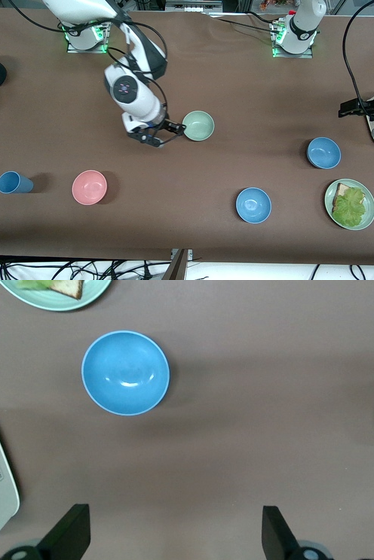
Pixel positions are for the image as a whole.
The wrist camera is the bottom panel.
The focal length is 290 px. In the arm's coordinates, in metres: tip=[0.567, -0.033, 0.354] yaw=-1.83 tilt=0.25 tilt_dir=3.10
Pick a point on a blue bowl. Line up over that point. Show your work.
Blue bowl: pixel (126, 373)
Spot straight below the gripper: (178, 370)
Gap right in the image ~ -0.086 m
Gap up in the image ~ 0.003 m
Image right, in the arm's axes = (cos(yaw), sin(yaw)) = (cos(-1.83), sin(-1.83)) = (-0.256, -0.967)
Image up, in the arm's axes = (-sin(yaw), cos(yaw)) = (0.967, -0.256)
Move = gap right * image right + gap up * image up = -0.086 * (-0.256, -0.967) + 0.003 * (0.967, -0.256) = (0.025, 0.082) m
New position = tip + move = (0.567, -0.033) + (0.025, 0.082) = (0.592, 0.049) m
Length of the move = sqrt(0.025**2 + 0.082**2) = 0.086 m
Lined up before the move (within 0.02 m)? 0.086 >= 0.02, so no
